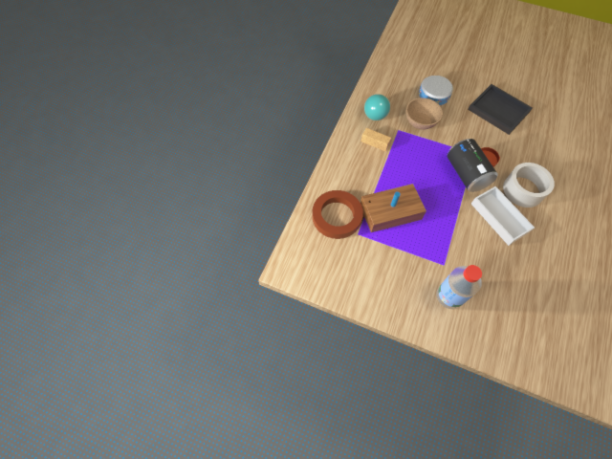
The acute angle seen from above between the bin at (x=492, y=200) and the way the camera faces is 32 deg.
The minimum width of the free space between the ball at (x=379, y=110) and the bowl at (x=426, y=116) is 4.1cm.
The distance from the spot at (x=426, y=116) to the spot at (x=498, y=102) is 20.7cm.
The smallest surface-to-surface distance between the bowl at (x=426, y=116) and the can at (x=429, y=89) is 1.6cm.
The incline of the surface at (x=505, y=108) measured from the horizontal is 0 deg.
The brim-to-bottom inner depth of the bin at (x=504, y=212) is 2.3cm.
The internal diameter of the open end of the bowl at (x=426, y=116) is 8.7cm.
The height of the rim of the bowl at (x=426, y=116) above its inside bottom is 3.5cm.
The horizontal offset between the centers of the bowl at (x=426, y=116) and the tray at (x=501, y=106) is 21.9cm.
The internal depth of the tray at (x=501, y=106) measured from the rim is 1.1cm.
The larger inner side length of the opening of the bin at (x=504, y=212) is 12.0cm.
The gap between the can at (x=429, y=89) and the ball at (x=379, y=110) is 10.9cm.
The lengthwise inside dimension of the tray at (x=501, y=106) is 11.4cm.
